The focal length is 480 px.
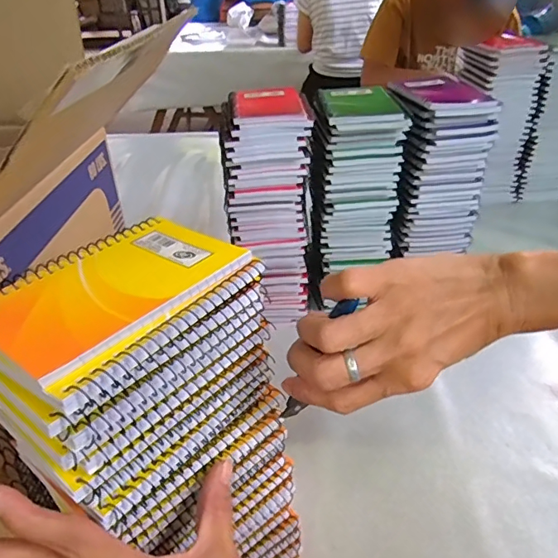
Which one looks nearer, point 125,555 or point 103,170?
point 125,555

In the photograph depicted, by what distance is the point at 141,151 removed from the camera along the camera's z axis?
1472 mm

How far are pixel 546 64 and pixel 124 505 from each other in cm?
92.7

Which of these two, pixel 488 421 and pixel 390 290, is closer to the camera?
pixel 390 290

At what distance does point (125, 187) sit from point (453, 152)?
112.9 centimetres

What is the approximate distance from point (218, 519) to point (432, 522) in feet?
0.824

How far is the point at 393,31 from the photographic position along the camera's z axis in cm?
142.2

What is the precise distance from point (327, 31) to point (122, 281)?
91.27 inches

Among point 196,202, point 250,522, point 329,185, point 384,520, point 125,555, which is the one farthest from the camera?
point 196,202

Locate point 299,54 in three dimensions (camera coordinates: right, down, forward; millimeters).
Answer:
(105, -1159, 2491)

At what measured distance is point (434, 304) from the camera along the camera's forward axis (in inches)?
10.56

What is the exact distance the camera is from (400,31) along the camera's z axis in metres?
1.418

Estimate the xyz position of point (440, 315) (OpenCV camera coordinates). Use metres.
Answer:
(0.089, 0.020, 0.268)

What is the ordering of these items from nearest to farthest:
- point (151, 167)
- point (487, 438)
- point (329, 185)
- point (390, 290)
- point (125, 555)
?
point (125, 555) → point (390, 290) → point (487, 438) → point (329, 185) → point (151, 167)

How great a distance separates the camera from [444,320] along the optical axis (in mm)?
267

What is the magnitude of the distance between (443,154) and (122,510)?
1.641 feet

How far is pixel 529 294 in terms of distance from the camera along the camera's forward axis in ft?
0.901

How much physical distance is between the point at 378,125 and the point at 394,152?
4.2cm

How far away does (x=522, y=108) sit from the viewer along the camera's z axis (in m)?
0.863

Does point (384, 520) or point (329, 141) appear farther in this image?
point (329, 141)

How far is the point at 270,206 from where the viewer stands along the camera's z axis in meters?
0.586

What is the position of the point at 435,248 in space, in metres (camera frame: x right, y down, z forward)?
(0.210, -0.041, 0.651)

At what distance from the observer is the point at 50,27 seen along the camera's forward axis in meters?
0.441
